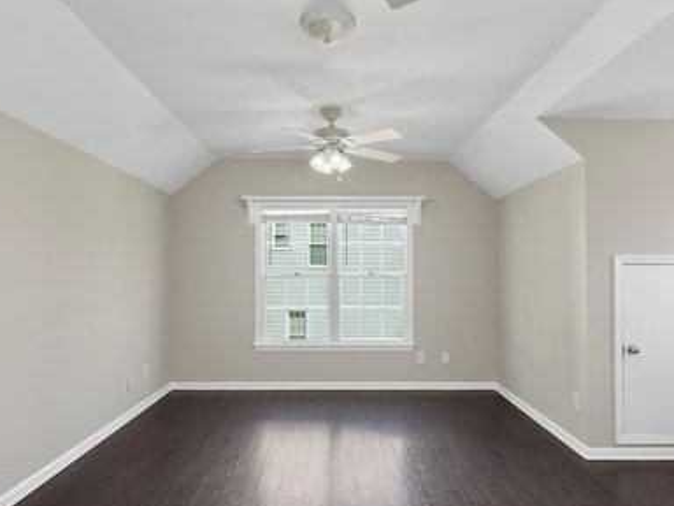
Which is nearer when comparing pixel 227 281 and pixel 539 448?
pixel 539 448

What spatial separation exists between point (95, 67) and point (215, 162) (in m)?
2.83

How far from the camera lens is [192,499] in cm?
303

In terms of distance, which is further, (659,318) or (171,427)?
(171,427)

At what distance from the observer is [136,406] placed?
4853 mm

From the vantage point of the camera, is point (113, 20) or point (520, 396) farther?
point (520, 396)

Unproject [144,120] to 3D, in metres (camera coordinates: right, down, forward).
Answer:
(-1.56, -1.07, 3.99)

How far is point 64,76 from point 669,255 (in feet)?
14.3

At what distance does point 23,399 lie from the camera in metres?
3.08

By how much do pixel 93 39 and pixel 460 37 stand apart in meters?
2.09

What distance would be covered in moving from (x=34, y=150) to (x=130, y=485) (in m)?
2.29

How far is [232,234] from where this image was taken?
231 inches

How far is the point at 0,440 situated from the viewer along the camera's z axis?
285 cm

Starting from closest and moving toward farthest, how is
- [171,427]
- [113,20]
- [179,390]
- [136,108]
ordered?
[113,20]
[136,108]
[171,427]
[179,390]

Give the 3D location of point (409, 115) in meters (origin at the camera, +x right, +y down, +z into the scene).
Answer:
(0.62, -1.17, 4.22)

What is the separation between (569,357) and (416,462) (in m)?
1.58

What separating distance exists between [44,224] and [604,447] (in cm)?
437

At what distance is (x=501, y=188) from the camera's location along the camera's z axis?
18.1 ft

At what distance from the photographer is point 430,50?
2.99 meters

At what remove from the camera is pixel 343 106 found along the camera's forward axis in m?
3.92

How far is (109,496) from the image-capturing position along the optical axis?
309cm

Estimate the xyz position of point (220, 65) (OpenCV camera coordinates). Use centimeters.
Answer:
(-76, -121, 321)

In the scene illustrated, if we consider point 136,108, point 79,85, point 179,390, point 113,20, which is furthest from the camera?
point 179,390
